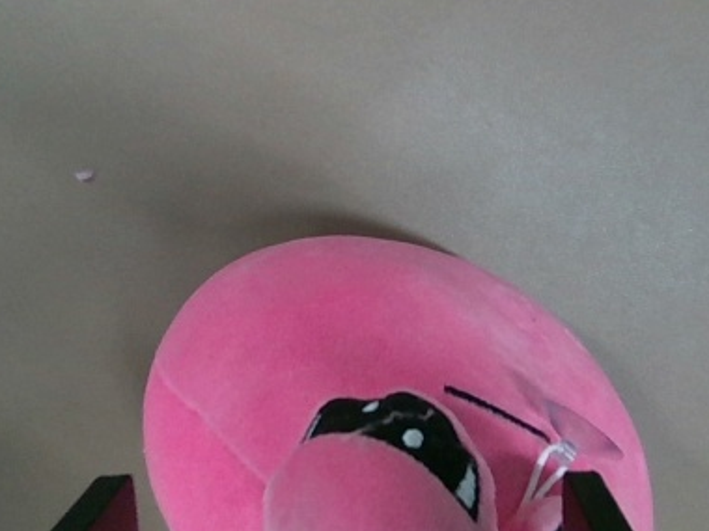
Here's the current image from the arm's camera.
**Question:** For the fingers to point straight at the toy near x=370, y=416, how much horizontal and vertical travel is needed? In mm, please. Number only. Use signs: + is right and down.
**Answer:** 5, -20

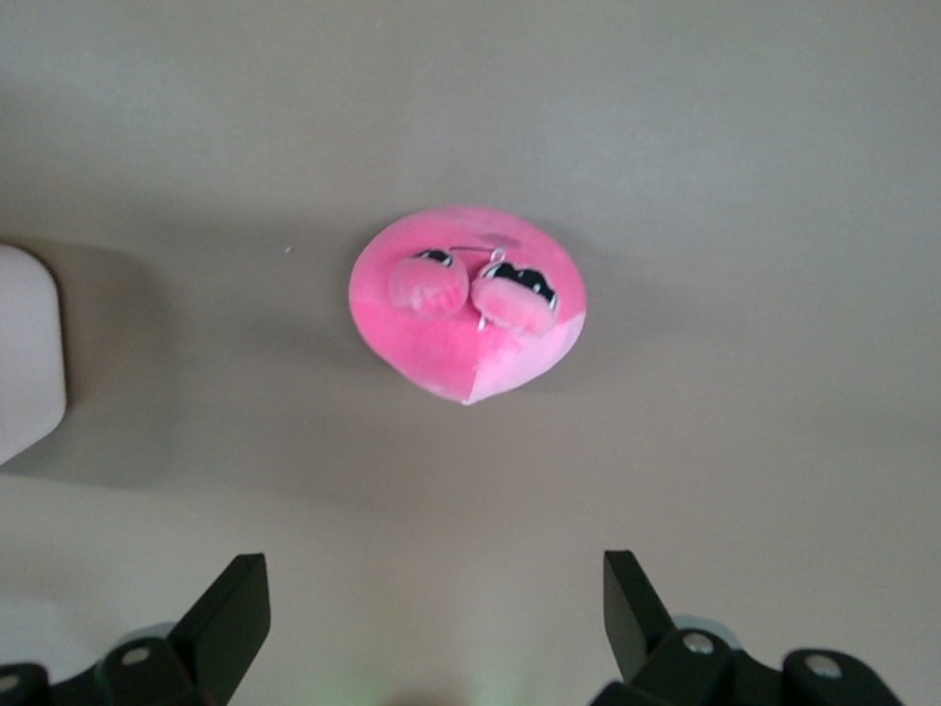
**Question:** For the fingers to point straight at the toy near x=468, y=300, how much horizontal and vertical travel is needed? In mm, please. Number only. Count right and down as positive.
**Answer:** 9, -71

